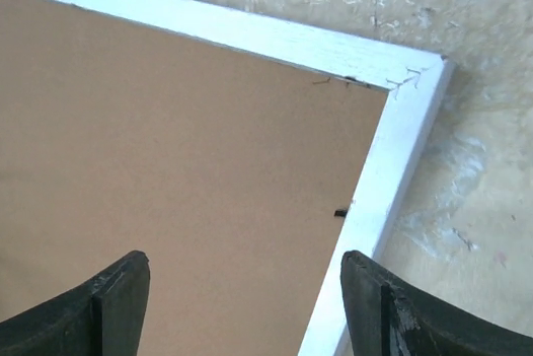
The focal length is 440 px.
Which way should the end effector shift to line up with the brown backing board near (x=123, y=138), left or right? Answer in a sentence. Relative to my fingers, the brown backing board near (x=123, y=138) is on my left.
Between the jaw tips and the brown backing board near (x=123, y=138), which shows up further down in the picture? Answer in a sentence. The jaw tips are further down in the picture.
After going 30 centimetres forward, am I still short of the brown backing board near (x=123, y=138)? no
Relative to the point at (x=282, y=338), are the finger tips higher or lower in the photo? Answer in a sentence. The finger tips are higher in the photo.
